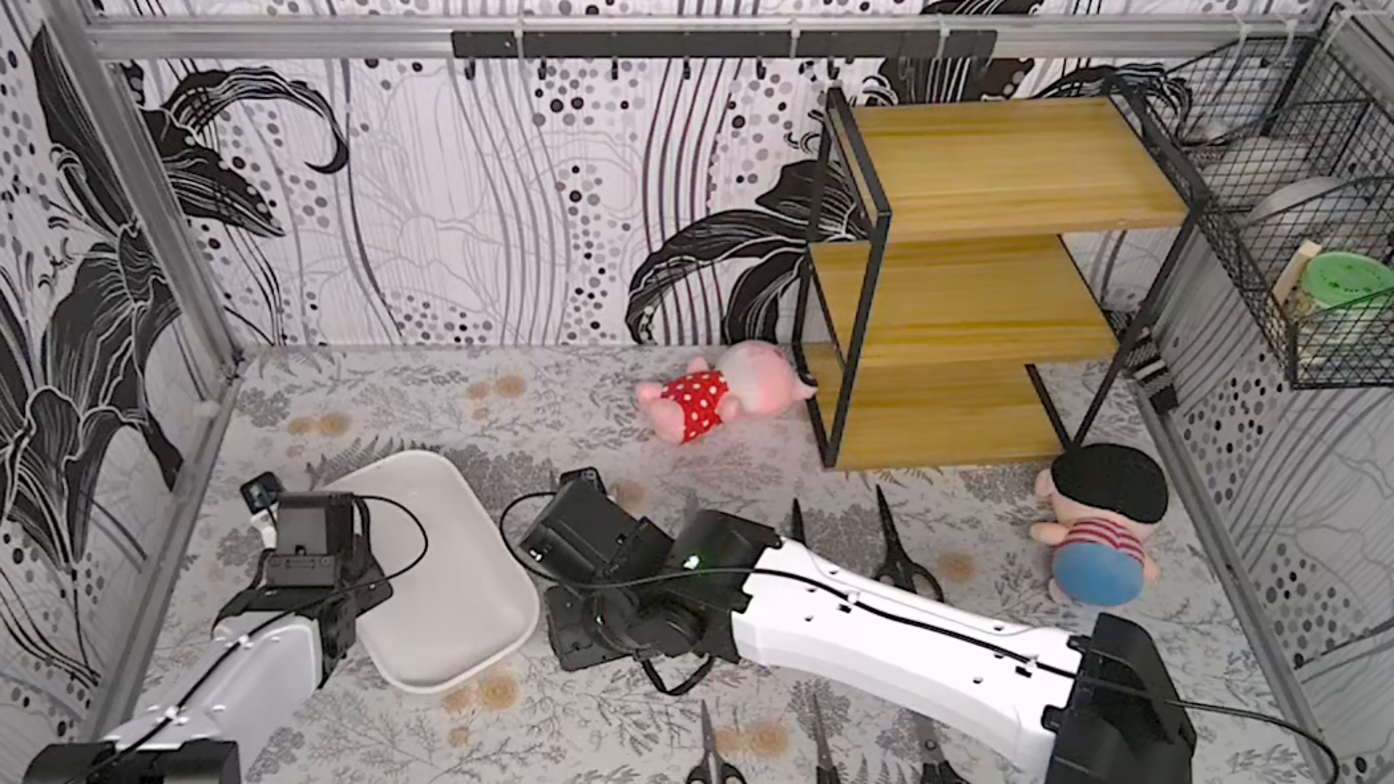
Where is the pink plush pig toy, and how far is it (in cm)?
(755, 378), 111.8 cm
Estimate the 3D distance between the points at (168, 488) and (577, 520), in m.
0.74
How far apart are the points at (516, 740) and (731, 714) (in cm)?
20.6
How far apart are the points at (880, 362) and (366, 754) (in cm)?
63.1
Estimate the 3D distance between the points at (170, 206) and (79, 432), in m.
0.28
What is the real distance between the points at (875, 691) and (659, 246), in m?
0.74
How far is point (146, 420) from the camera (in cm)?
110.3
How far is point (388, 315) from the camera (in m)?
1.24
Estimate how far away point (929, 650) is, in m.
0.51
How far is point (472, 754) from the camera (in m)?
0.91
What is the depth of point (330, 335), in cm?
125.6
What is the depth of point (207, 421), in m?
1.23
